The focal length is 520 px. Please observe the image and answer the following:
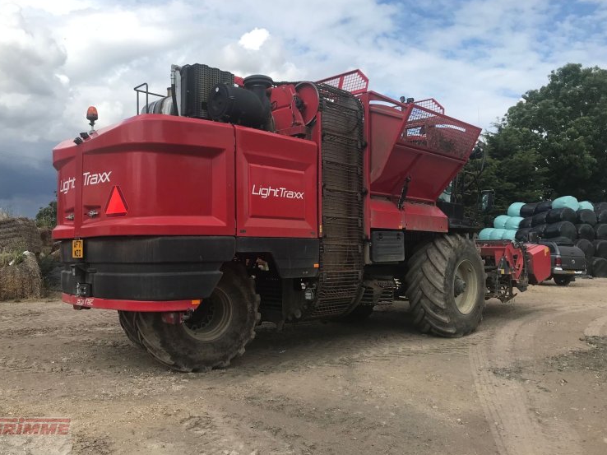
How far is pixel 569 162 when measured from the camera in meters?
27.3

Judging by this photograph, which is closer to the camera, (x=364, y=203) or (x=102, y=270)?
(x=102, y=270)

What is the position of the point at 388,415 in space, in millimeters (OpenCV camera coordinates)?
(652, 1444, 3979)

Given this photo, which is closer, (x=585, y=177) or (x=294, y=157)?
(x=294, y=157)

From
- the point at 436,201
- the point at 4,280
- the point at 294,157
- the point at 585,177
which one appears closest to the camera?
the point at 294,157

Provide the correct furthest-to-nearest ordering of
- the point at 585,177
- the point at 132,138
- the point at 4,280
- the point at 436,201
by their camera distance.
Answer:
the point at 585,177
the point at 4,280
the point at 436,201
the point at 132,138

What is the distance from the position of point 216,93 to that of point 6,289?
7892 millimetres

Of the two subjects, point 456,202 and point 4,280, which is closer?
point 456,202

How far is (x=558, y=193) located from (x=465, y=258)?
2428 cm

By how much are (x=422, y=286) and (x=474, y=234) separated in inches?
87.5

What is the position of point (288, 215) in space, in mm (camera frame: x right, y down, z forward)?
(-156, -126, 5301)

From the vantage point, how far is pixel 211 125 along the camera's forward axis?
4.69m

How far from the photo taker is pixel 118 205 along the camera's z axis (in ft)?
14.9

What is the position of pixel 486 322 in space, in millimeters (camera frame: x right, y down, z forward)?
(2953, 1540, 8401)

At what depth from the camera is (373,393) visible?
450cm

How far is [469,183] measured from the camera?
28.1 ft

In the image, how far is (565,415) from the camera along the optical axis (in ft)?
13.3

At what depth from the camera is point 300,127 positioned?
18.9ft

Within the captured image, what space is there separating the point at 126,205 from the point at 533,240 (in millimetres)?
10062

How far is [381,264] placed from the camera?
6851 millimetres

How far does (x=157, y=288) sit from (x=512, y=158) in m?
23.5

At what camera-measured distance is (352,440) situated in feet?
11.5

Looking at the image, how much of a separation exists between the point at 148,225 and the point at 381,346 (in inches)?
135
